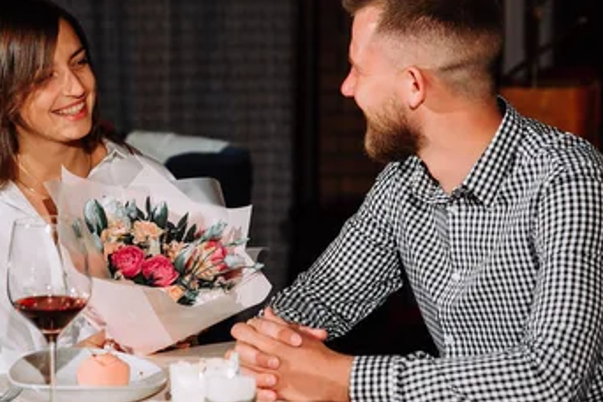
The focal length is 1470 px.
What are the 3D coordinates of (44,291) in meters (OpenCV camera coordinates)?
(-0.33, 0.12, 1.89)

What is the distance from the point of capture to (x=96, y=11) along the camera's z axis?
20.9 feet

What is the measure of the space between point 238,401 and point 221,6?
15.7ft

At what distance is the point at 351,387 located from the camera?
2.07 metres

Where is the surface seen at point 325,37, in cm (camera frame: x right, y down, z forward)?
(10, -69, 631)

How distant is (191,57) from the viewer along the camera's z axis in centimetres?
645

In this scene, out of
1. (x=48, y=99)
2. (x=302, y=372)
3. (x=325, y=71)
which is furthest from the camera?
(x=325, y=71)

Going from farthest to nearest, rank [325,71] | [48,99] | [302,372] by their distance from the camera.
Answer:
[325,71] → [48,99] → [302,372]

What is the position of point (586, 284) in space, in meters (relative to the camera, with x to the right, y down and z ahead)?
(0.40, 0.12, 2.05)

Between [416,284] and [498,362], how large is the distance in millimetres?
482

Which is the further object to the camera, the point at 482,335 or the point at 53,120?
the point at 53,120

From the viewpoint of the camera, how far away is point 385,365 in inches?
81.1

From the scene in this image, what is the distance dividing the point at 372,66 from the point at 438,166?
0.19m

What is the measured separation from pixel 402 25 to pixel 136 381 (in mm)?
693

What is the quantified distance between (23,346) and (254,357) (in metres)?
0.75

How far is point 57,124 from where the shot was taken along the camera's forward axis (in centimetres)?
281

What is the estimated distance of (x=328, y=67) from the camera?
6316mm

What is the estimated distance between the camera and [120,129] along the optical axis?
642 cm

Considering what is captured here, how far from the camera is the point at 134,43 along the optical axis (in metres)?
6.39

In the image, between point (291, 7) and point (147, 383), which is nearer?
point (147, 383)

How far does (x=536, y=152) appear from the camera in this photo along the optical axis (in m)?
2.25

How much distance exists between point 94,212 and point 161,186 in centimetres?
14

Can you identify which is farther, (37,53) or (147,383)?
(37,53)
